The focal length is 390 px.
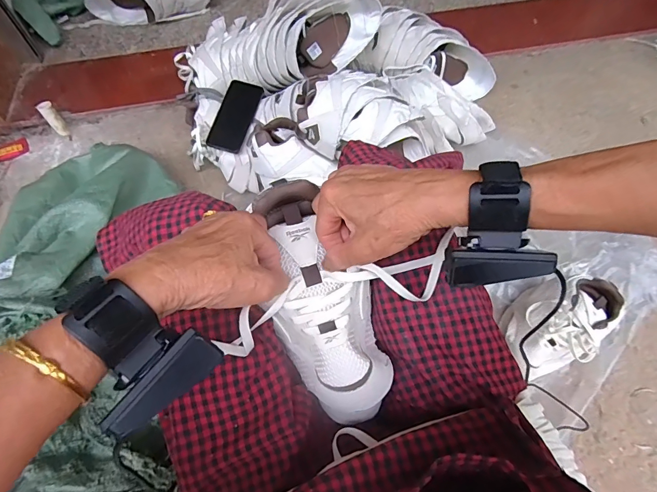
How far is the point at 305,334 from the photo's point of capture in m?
0.350

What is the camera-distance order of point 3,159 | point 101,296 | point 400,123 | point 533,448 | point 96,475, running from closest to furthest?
point 101,296 → point 533,448 → point 96,475 → point 400,123 → point 3,159

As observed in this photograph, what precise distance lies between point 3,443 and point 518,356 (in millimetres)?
727

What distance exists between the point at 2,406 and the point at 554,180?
307 mm

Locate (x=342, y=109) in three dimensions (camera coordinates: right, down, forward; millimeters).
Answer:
(22, -225, 636)

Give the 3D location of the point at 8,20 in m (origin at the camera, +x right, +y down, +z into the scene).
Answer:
(-0.775, -0.546, 0.939)

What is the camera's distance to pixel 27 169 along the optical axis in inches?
36.11

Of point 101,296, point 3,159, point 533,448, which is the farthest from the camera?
point 3,159

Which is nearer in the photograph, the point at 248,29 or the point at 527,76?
the point at 248,29

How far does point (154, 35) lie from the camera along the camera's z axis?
42.40 inches

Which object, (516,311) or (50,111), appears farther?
(50,111)

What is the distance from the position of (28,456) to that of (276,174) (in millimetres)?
565

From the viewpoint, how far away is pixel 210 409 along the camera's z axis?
0.337 meters

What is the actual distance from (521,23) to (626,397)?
0.962 meters

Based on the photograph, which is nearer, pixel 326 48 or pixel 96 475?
pixel 96 475

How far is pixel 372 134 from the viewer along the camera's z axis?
0.654 metres

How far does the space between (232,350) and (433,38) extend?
827 millimetres

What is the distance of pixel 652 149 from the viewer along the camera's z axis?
8.39 inches

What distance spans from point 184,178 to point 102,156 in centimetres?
18.2

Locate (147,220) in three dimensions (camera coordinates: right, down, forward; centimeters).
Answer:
(-17.8, -2.5, 37.9)

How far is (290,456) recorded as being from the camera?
13.29 inches

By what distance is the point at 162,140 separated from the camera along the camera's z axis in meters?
0.928

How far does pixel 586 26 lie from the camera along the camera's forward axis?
1055 millimetres
